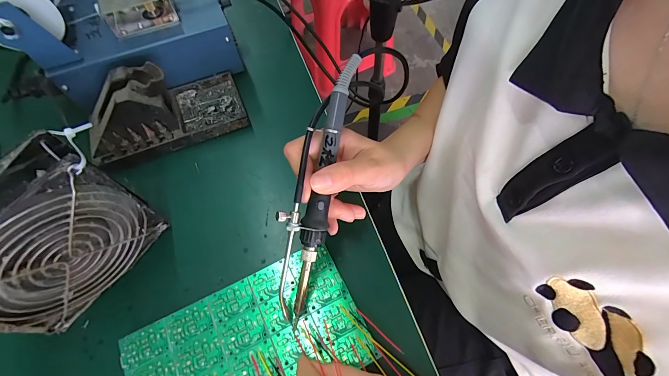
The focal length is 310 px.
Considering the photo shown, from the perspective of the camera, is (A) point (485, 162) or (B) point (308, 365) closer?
(B) point (308, 365)

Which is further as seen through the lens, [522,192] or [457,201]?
[457,201]

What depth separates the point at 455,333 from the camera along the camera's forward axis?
14.23 inches

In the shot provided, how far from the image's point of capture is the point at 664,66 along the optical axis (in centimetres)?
15.4

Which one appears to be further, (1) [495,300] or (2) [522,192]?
(1) [495,300]

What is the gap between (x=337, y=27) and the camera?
114.3 cm

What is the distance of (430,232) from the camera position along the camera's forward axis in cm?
37.6

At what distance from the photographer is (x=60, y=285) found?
0.232 m

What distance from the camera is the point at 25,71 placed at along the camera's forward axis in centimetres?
31.6

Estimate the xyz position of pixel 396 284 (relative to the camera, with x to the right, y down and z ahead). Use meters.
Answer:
(0.057, 0.090, 0.290)

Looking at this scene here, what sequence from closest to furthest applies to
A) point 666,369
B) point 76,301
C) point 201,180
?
point 666,369, point 76,301, point 201,180

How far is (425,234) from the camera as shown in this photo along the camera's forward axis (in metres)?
0.387

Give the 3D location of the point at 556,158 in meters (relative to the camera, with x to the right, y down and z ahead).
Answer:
(0.140, -0.018, 0.197)

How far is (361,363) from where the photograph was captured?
0.234 metres

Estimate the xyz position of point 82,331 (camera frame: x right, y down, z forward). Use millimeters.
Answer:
(-208, 119, 259)

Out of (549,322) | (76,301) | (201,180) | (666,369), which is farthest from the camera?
(201,180)

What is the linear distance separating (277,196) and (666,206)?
267 mm

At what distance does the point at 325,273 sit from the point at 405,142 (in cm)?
14.5

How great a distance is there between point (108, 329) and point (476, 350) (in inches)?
14.39

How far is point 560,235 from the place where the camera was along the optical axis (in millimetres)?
205

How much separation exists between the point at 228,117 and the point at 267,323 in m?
0.224

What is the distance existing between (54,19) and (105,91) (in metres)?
0.074

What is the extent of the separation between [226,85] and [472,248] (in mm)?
322
